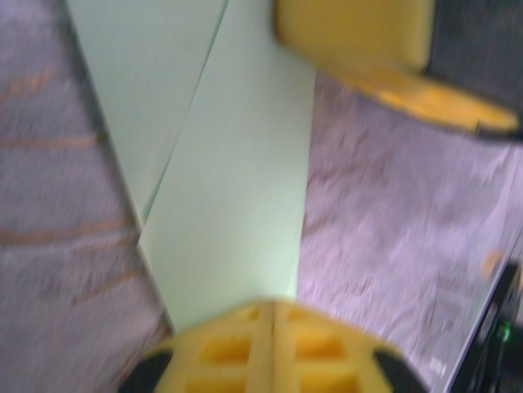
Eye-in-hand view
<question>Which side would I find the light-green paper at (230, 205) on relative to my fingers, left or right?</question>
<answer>Left</answer>
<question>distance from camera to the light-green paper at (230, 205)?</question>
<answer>82 millimeters</answer>
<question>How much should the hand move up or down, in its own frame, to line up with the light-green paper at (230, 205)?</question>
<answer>Up: 35 millimeters</answer>
